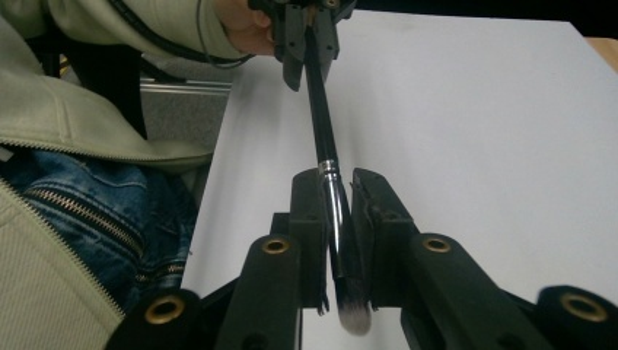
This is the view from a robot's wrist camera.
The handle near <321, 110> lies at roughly 13.8 cm from the camera.
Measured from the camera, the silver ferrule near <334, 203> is 9.2 cm away.
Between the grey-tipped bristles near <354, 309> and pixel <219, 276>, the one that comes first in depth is the grey-tipped bristles near <354, 309>.
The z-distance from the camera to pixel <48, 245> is 19.2 cm.
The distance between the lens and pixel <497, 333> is 4.6 cm.
